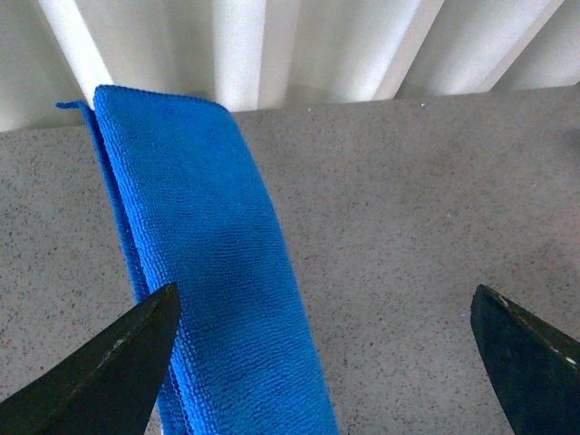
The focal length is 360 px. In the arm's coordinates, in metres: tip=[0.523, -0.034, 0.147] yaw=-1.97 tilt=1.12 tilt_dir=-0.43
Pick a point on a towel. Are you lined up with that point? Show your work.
Towel: at (196, 219)
Going straight down, the gripper lands at: (290, 373)
Gap right in the image ≈ -0.054 m
Gap up in the image ≈ 0.072 m
Image right, in the arm's axes = (cos(yaw), sin(yaw)) = (cos(-1.97), sin(-1.97)) = (-0.389, -0.921)
Image up, in the arm's axes = (-sin(yaw), cos(yaw)) = (0.921, -0.389)
Move = gap right × image right + gap up × image up = -0.054 × (-0.389, -0.921) + 0.072 × (0.921, -0.389) = (0.087, 0.022) m
Target = tip + move = (0.523, -0.034) + (0.087, 0.022) = (0.610, -0.012) m
Distance to move = √(0.087² + 0.022²) = 0.090 m
Lined up (within 0.02 m)? 0.090 ≥ 0.02, so no
